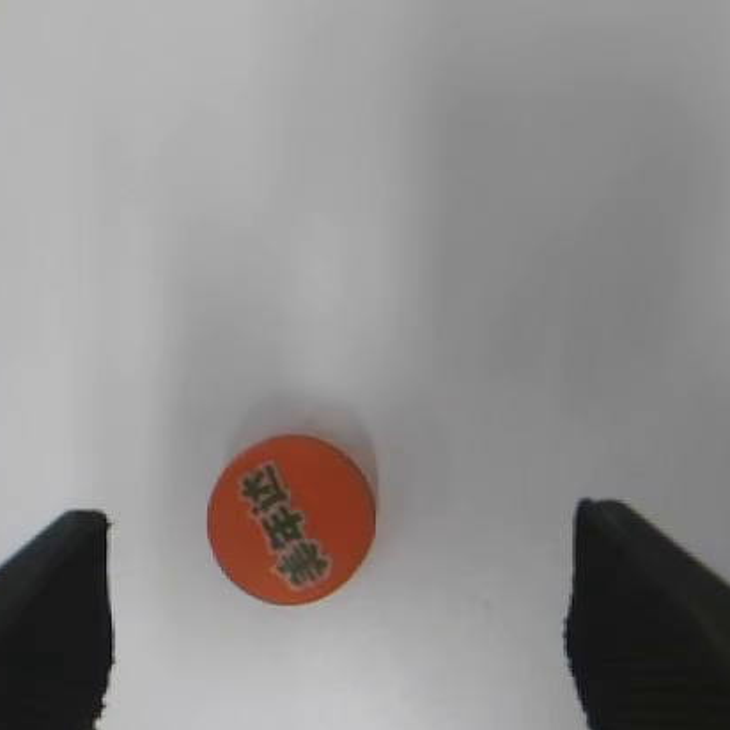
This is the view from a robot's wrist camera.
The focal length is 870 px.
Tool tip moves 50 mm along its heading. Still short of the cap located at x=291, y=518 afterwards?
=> Nope
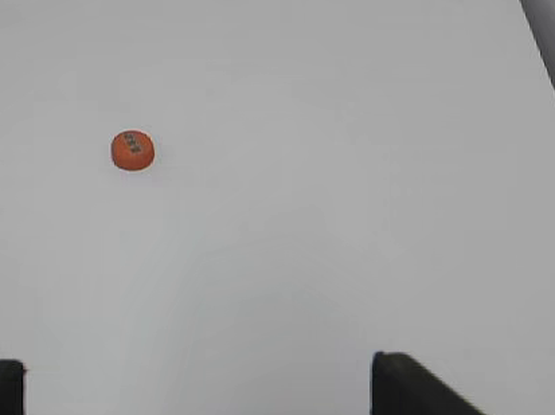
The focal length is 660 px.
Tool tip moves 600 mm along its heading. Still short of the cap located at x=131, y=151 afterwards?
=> Nope
